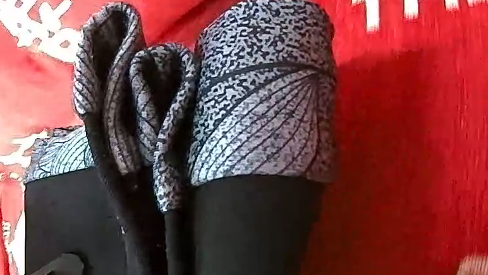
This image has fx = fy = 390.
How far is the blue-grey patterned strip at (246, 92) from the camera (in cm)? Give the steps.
True size: about 3.5 cm
Edges: (198, 92), (334, 92)
Size in pixels = 334 - 198 = 136 px
Distance from the camera = focal length * true size / size in pixels = 390 * 3.5 / 136 = 10.0 cm
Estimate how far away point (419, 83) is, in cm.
16.9
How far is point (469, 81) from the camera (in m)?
0.146
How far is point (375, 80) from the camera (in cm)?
19.1
